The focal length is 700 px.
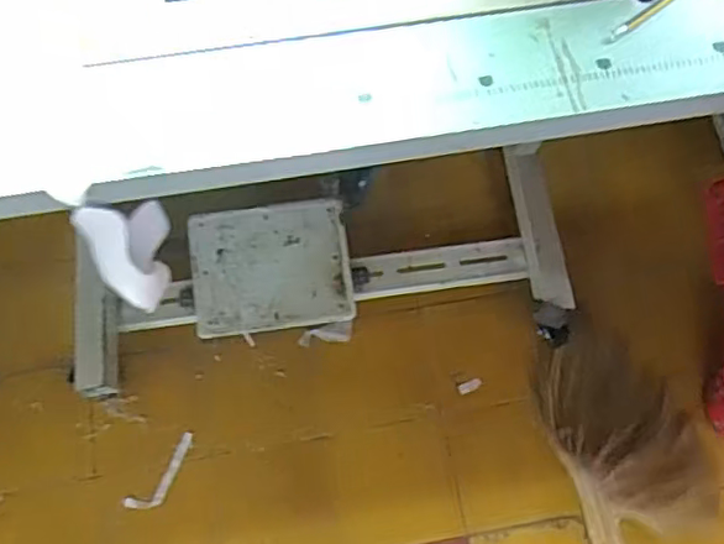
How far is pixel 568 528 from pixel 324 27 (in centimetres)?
90.6

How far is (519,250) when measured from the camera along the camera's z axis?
4.038ft

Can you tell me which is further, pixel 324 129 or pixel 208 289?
pixel 208 289

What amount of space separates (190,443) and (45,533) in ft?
0.879

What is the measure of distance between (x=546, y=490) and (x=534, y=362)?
0.689 feet

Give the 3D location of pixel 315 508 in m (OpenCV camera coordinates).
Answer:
(-0.080, 0.408, 1.212)

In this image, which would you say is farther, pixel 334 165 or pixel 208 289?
pixel 208 289

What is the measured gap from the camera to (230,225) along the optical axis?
118.1 centimetres

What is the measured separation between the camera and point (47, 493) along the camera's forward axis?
45.86 inches

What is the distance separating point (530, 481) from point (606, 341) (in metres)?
0.300

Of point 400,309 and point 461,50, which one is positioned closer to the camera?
point 461,50

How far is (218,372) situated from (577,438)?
61.0 cm

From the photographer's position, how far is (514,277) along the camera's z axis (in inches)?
48.13

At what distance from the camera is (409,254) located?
48.89 inches

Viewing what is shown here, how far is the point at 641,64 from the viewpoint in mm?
579

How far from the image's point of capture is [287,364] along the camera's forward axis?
1.236m

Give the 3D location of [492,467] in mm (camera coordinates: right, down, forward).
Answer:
(222, 333, 1197)

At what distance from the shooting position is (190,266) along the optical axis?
116.5 cm

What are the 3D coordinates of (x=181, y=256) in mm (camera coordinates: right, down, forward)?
(-299, -26, 1163)

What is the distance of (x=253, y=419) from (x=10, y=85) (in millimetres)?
779

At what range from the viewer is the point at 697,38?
23.17 inches
